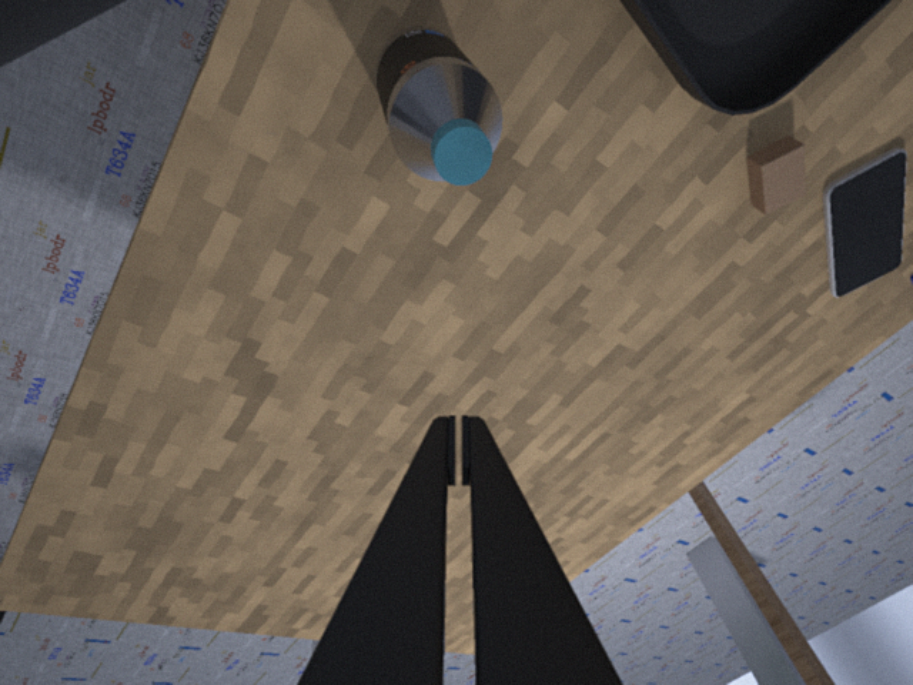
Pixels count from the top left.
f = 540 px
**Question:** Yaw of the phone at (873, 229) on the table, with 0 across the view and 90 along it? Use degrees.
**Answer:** 61

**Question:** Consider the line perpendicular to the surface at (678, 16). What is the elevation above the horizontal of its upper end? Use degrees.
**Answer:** 90

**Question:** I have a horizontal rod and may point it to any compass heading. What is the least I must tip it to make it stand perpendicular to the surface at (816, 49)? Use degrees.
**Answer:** 0

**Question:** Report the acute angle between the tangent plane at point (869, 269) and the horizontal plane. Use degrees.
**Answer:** 0

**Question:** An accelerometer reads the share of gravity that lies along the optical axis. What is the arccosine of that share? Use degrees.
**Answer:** 41

